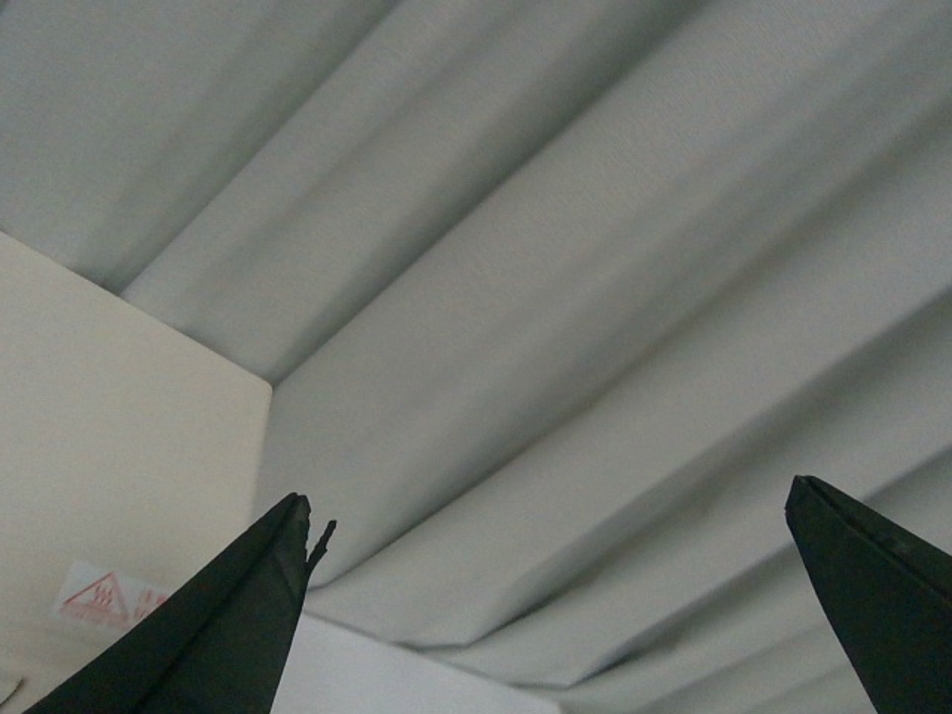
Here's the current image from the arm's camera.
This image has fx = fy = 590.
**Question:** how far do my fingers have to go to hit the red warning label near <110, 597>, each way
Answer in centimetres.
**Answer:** 14.1 cm to the left; 11.1 cm down; 6.6 cm forward

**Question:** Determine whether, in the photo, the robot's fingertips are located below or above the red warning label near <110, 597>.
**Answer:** above

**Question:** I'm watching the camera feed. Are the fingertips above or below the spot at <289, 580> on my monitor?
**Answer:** above

